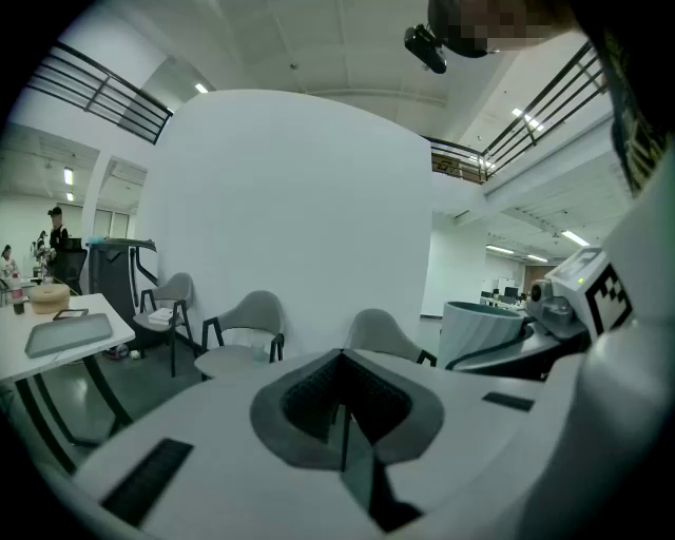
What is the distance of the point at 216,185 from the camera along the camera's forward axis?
1.091 m

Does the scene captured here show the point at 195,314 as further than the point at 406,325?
Yes

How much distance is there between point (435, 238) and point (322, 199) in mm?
3255

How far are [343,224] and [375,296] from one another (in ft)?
1.630

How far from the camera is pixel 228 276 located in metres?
1.091

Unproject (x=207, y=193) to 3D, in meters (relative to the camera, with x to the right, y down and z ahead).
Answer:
(-1.180, -0.717, 1.109)

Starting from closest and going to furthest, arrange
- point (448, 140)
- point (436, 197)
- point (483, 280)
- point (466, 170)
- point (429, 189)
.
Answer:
point (429, 189) < point (448, 140) < point (466, 170) < point (436, 197) < point (483, 280)

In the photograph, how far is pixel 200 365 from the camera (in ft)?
2.008

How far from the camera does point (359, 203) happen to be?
94.2 centimetres

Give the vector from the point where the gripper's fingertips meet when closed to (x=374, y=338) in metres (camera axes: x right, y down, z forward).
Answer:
(0.208, 0.333, 0.783)

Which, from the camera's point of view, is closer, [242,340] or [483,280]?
[242,340]

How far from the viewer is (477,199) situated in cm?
233.0

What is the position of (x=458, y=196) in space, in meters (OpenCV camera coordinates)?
(2.344, -1.496, 2.515)

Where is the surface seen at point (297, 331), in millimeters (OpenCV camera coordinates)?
(-277, 404, 1040)

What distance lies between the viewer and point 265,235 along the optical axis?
3.385 feet

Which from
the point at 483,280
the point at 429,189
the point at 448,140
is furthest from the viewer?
the point at 483,280

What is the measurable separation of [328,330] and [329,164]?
1.113m

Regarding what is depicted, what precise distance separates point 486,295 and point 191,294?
17.667ft

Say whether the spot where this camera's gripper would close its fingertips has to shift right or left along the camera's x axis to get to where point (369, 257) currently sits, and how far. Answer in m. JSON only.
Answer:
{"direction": "right", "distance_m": 0.183}

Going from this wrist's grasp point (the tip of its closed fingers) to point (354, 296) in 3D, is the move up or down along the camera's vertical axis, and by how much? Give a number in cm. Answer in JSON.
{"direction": "down", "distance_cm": 9.7}

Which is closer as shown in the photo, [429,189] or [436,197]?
[429,189]

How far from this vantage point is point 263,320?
38.83 inches

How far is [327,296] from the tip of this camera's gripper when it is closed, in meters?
0.903

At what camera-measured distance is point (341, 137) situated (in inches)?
36.16

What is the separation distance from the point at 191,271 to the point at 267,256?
34.28 inches

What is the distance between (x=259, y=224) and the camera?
1.033m

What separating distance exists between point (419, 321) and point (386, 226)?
648 mm
